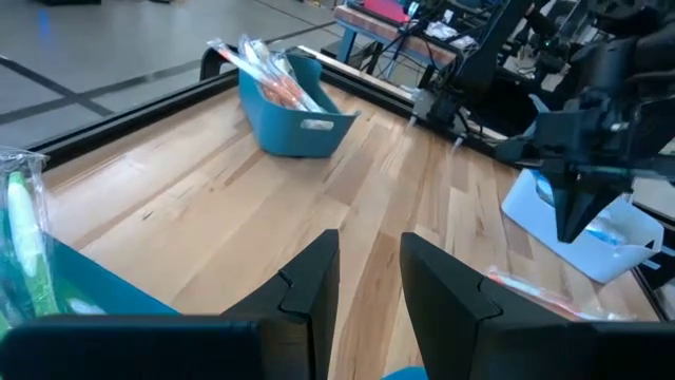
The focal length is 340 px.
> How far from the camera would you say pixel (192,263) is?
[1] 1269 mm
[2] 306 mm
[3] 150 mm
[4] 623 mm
2
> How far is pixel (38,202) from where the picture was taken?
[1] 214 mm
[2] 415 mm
1
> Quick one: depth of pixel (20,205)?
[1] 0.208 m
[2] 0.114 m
1
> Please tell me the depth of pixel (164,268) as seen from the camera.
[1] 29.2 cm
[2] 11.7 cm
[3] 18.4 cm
1
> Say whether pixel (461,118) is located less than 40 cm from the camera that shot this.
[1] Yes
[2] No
2
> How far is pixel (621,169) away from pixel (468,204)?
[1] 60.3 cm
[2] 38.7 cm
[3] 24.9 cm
3
